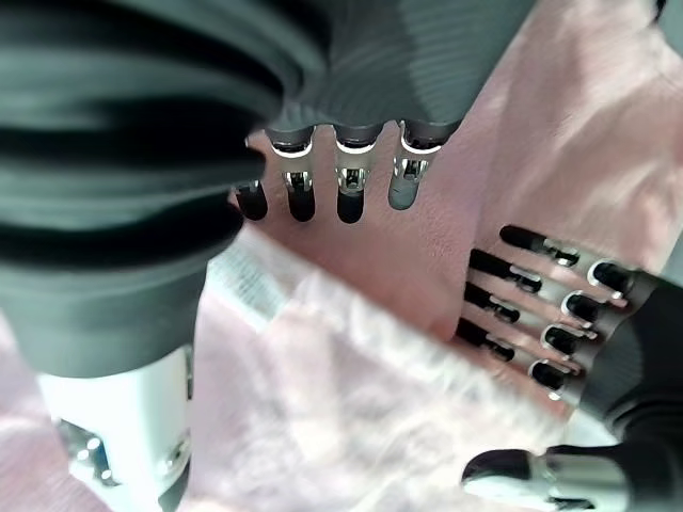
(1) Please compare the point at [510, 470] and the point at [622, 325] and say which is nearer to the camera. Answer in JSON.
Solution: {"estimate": "point at [510, 470]"}
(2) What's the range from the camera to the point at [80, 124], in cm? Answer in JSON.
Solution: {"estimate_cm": 4.3}
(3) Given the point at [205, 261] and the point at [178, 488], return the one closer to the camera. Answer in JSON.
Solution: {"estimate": "point at [205, 261]"}
